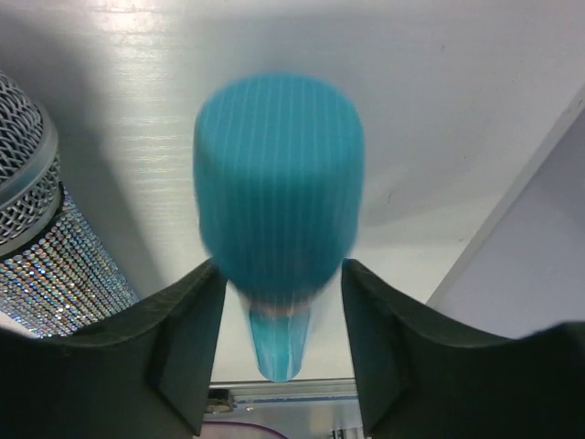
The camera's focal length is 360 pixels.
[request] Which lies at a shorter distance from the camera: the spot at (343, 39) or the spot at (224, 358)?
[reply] the spot at (343, 39)
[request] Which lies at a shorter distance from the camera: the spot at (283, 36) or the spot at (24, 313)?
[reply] the spot at (283, 36)
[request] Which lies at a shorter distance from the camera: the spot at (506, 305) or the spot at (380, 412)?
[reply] the spot at (380, 412)
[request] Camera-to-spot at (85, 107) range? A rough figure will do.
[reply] 11 cm
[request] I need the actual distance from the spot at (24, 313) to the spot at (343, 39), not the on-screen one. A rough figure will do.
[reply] 14 cm
